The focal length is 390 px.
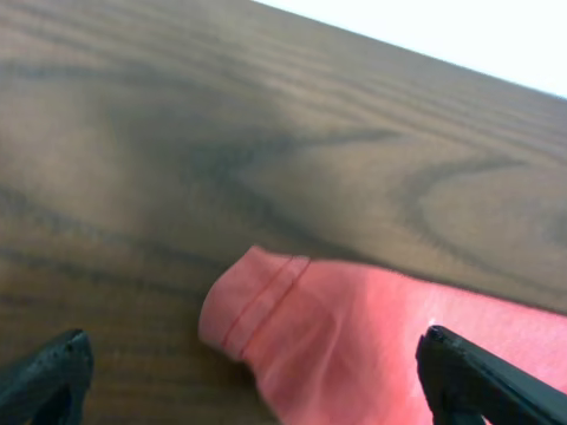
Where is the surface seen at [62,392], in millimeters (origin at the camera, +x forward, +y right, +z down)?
(80, -48, 39)

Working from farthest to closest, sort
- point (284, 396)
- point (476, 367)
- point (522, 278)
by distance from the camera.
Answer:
point (522, 278) > point (284, 396) > point (476, 367)

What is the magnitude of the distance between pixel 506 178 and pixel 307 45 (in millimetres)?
131

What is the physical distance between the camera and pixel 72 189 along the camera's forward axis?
128mm

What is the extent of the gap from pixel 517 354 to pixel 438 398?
10.5cm

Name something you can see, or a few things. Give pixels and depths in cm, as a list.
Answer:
- plain white strip (514, 48): 23.2 cm

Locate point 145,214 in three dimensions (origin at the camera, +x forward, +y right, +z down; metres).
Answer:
(0.135, -0.050, 0.001)

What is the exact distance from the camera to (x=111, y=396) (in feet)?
0.361

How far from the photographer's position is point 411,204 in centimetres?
18.5

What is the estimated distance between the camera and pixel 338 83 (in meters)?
0.198

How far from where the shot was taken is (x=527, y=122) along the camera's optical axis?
0.249 m

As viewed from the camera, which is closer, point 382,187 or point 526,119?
point 382,187

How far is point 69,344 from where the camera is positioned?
0.083 m

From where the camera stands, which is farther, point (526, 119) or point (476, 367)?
point (526, 119)

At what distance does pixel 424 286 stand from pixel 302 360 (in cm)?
6.6

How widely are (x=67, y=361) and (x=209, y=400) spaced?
2.05 inches

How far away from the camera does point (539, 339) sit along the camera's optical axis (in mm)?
179

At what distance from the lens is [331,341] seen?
0.435 feet
